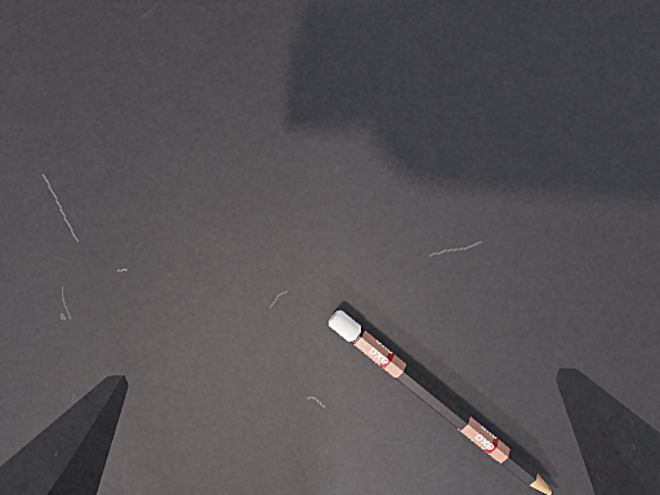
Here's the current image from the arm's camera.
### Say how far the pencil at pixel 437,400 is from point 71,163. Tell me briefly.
Roughly 0.176 meters.

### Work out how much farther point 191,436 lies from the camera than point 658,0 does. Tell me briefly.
by 0.073 meters

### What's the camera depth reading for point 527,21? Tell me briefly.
Maybe 0.158 meters.

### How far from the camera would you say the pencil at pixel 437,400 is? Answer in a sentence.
It's roughly 0.192 meters from the lens.

